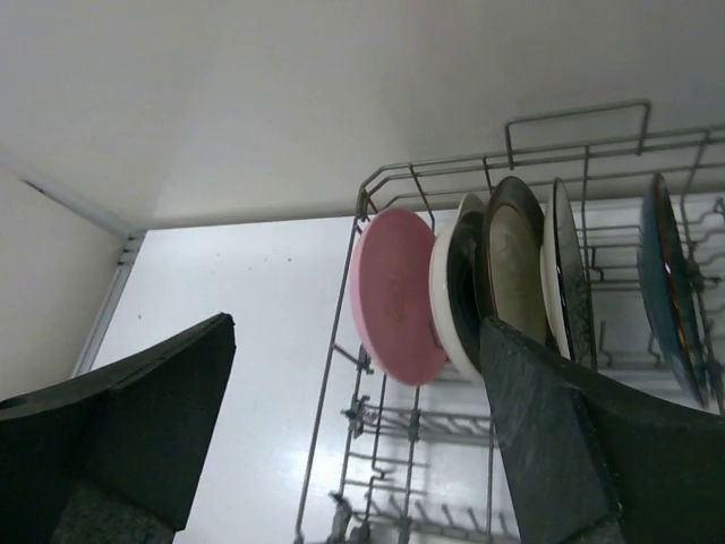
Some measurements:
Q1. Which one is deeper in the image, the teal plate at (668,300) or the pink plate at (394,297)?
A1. That would be the pink plate.

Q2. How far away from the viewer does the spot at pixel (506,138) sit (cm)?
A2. I'd say 47.2 cm.

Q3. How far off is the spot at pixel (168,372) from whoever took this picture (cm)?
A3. About 10.2 cm.

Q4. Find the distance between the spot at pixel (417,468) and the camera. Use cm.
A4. 52.6 cm or so.

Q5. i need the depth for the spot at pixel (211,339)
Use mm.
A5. That's 128 mm.

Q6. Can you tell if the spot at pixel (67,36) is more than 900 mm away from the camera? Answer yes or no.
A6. No.

